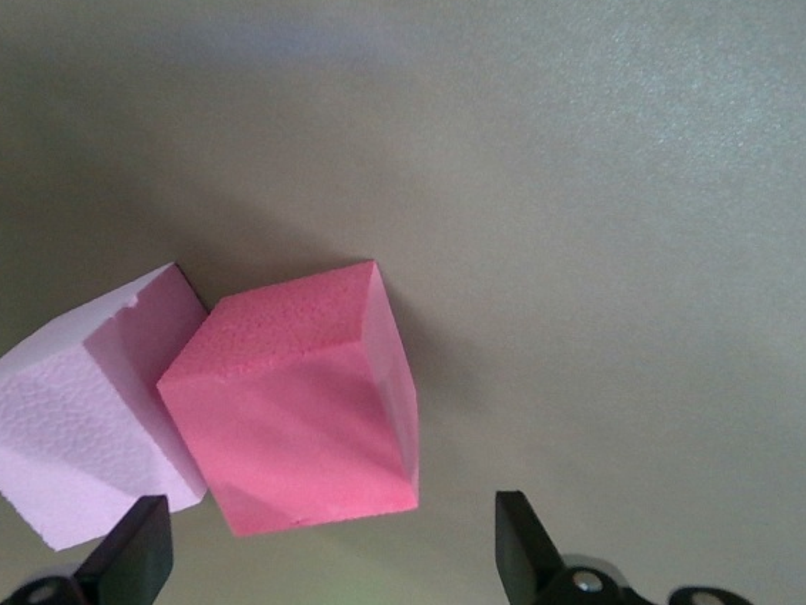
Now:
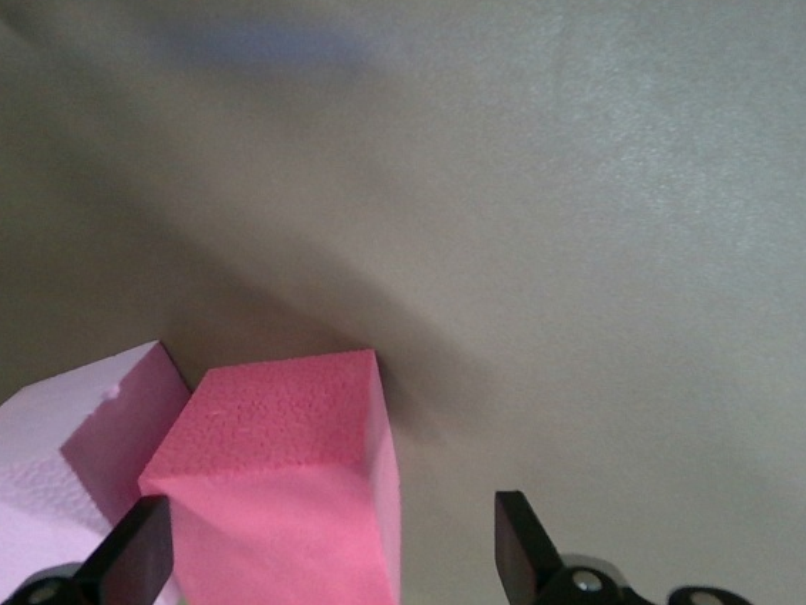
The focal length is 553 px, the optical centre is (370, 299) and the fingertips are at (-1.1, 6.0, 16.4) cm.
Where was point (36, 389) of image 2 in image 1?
[64, 316]
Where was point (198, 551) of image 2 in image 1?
[218, 442]
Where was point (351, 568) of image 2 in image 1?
[366, 456]
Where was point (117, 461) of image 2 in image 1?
[138, 363]
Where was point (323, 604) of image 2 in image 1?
[344, 494]
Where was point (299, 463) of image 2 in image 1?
[302, 352]
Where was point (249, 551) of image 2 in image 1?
[267, 442]
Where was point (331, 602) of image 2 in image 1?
[351, 492]
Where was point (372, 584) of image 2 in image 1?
[389, 470]
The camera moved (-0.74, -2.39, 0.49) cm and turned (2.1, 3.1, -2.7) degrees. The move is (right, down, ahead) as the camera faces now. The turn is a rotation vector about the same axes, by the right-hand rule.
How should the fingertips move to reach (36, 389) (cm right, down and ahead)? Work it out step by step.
In image 1: (64, 316)
Lens distortion: small
With the camera's turn undone = (64, 316) rotated by (-2.1, -3.1, 2.7) degrees = (22, 322)
Shift in y = 322 - 389 = -67 px
Pixels from centre = 322 - 299 = 23 px
Depth = (focal length * move down - pixels from centre * move ahead) / shift = (553 * (-2.39) - 23 * 0.49) / (-67) = (-1321.67 - 11.27) / (-67) = -1332.94 / (-67) = 19.9 cm
Right of the camera ~ -12.2 cm
Down from the camera ~ 3.3 cm
From the fingertips = (right, down, depth) - fingertips = (-12.2, 3.3, 19.9) - (-1.1, 6.0, 16.4) = (-11.1, -2.7, 3.5) cm
Between the fingers? no
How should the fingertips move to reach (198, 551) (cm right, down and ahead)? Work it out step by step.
In image 1: (218, 442)
Lens distortion: small
With the camera's turn undone = (218, 442) rotated by (-2.1, -3.1, 2.7) degrees = (176, 458)
Shift in y = 458 - 551 = -93 px
Pixels from centre = 458 - 299 = 159 px
Depth = (focal length * move down - pixels from centre * move ahead) / shift = (553 * (-2.39) - 159 * 0.49) / (-93) = (-1321.67 - 77.91) / (-93) = -1399.58 / (-93) = 15.0 cm
Right of the camera = (x - centre x) * depth / focal length = (198 - 370) * 15.0 / 553 = -4.7 cm
Down from the camera = (y - centre y) * depth / focal length = (551 - 299) * 15.0 / 553 = 6.8 cm
From the fingertips = (right, down, depth) - fingertips = (-4.7, 6.8, 15.0) - (-1.1, 6.0, 16.4) = (-3.6, 0.8, -1.4) cm
Between the fingers? maybe
